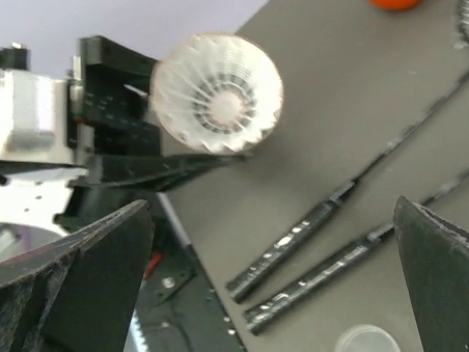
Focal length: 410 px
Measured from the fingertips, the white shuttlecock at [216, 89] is 3.9 inches away.
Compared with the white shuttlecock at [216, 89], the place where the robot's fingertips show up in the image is lower.
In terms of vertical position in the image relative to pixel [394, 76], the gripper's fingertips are further down.
